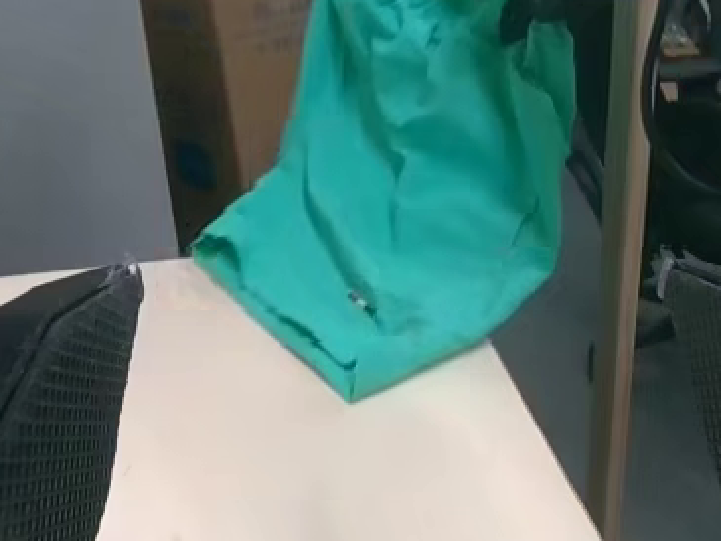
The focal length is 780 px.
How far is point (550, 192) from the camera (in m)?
0.484
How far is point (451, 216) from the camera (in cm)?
48.6
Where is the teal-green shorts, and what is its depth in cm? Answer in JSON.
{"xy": [415, 137], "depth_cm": 48.8}
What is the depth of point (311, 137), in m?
0.506
